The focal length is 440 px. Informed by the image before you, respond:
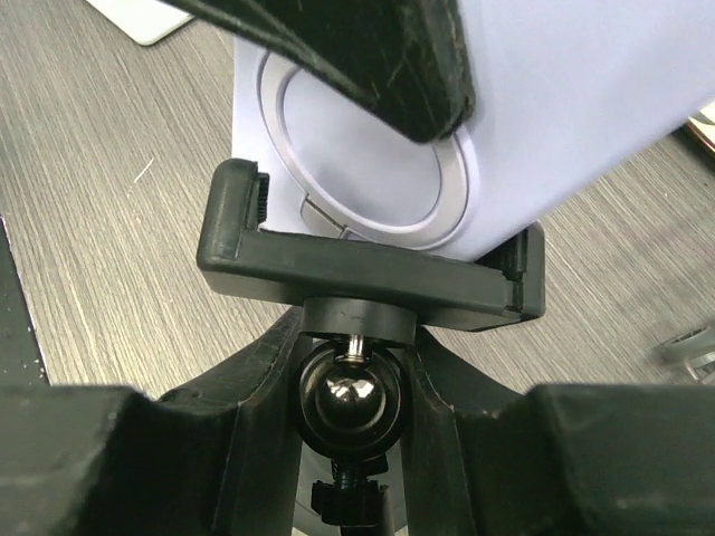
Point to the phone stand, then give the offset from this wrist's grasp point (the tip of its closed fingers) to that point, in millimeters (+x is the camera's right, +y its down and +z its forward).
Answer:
(369,274), offset (5, -17, -61)

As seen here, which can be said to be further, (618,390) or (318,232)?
(318,232)

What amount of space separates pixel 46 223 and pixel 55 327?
0.257ft

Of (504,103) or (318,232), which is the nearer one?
(504,103)

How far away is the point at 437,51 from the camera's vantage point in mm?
62

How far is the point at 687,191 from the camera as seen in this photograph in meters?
0.328

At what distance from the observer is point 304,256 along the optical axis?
8.7 centimetres

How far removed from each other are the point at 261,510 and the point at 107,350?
236 mm

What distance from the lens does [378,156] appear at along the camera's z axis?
0.093 metres

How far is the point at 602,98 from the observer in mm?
62

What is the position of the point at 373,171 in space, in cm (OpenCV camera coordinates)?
(0.3, -2.1, 9.6)

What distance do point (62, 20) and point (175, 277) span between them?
0.273 m

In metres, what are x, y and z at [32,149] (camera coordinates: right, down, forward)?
(-0.245, -0.089, 0.325)

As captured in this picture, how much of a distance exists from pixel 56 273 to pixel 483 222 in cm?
30.2

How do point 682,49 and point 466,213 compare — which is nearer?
point 682,49

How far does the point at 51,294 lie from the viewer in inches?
11.16

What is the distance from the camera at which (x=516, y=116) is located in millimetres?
71

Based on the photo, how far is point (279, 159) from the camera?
0.354 feet
